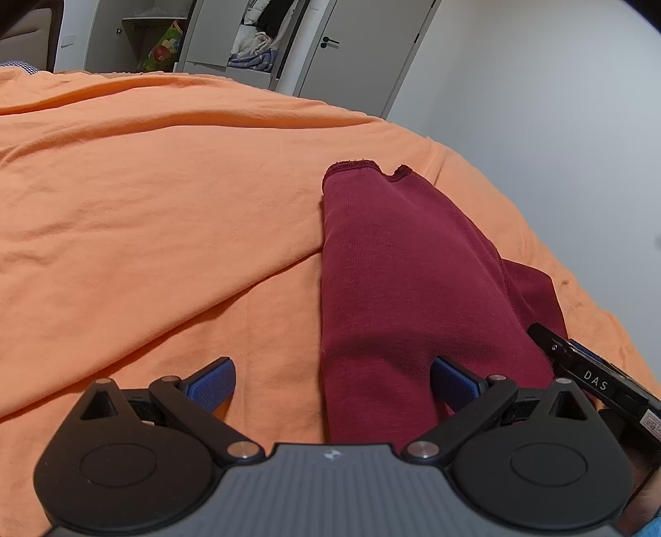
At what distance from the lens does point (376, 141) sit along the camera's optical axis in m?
0.614

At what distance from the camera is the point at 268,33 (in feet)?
6.426

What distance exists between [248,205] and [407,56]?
2874 mm

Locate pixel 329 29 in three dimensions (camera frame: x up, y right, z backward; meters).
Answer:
(2.176, -0.021, -1.960)

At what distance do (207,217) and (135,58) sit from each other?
11.592ft

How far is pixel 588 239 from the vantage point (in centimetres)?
113.2

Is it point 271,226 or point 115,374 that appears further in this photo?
point 271,226

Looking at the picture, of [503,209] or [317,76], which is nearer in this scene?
[503,209]

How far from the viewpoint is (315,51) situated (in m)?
2.100

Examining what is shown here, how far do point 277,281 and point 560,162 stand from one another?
1.817m

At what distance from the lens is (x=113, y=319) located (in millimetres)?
133

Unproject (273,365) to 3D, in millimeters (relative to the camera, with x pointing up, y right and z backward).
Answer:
(-43, -31, -157)

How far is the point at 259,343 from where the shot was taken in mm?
163

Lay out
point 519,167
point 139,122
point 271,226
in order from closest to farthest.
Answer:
point 271,226
point 139,122
point 519,167

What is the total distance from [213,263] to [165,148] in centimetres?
19.1

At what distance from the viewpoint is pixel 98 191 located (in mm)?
194

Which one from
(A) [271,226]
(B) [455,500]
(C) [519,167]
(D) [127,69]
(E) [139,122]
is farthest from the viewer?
(D) [127,69]

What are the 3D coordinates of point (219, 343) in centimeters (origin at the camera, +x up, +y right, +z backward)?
(-3.2, -6.0, -15.6)

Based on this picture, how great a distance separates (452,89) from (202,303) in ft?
9.504

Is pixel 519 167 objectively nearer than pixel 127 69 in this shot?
Yes

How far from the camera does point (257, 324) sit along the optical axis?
0.171m

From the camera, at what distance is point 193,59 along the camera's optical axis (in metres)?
1.935

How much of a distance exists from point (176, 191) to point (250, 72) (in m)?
2.667
